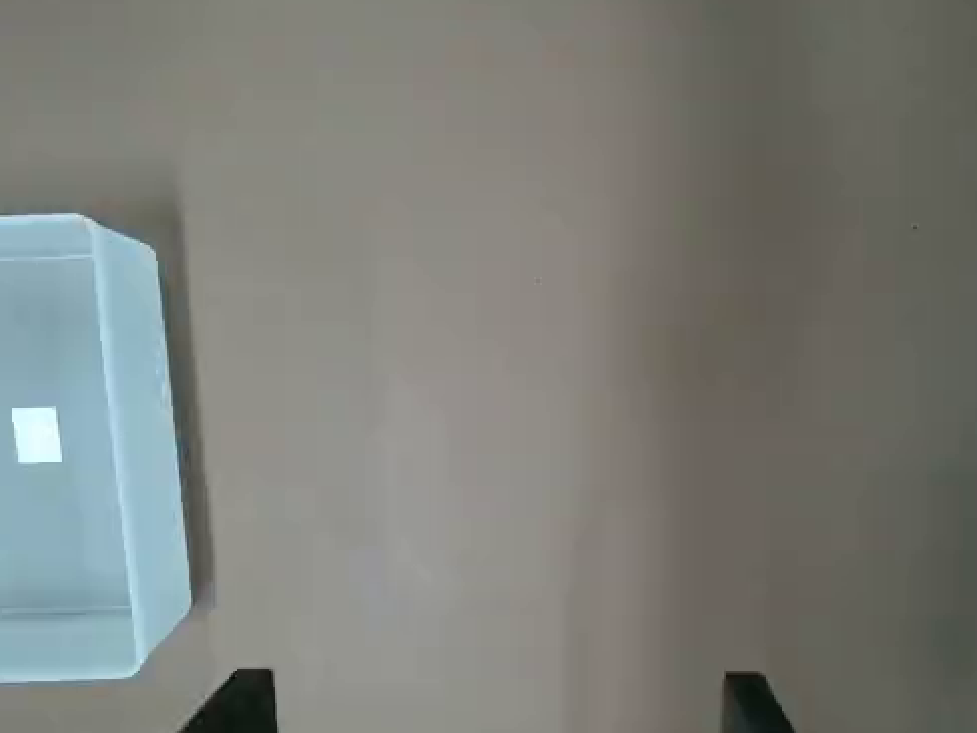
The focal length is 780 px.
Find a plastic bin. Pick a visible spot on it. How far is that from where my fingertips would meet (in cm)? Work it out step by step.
Where the fingertips would meet: at (504, 685), depth ~ 15.6 cm
Plastic bin: at (45, 567), depth ~ 64.2 cm
Ahead = object depth - fingertip depth = 64.2 - 15.6 = 48.6 cm
Right of the fingertips ~ -40.8 cm
Down from the fingertips ~ 6.1 cm
Distance = sqrt(ahead**2 + right**2 + down**2) = sqrt(48.6**2 + (-40.8)**2 + 6.1**2) = 63.7 cm
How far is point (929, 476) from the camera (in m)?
0.631
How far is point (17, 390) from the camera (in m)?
0.623
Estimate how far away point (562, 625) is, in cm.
64.9
